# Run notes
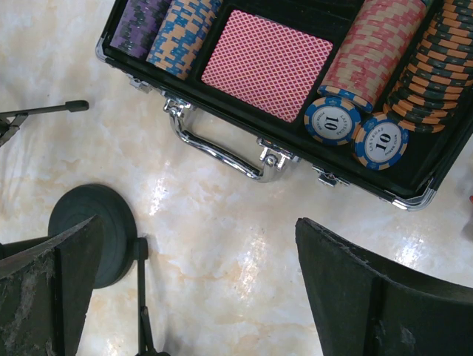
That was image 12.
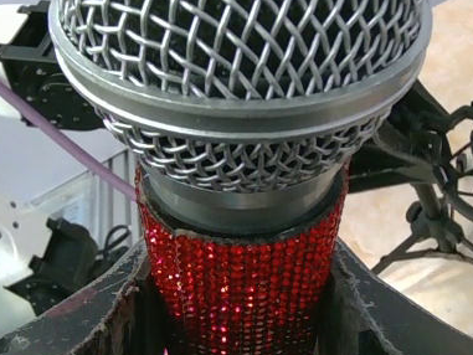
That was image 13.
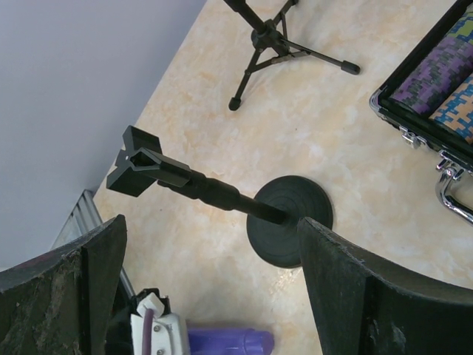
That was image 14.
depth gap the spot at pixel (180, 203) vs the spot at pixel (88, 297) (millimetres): 427
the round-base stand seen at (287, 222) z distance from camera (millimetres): 372
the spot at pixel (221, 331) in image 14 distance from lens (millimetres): 361
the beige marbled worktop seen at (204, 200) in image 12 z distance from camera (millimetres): 295
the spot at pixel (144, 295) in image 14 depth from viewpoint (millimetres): 337
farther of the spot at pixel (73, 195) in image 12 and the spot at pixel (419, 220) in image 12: spot at pixel (73, 195) in image 12
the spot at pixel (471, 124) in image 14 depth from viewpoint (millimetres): 262
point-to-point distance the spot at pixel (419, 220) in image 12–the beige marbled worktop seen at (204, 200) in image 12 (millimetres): 171
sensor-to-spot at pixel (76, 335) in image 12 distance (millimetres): 111
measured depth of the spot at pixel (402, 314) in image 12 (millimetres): 73
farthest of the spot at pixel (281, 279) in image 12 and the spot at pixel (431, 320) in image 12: spot at pixel (281, 279) in image 12
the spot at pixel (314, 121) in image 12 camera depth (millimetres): 243
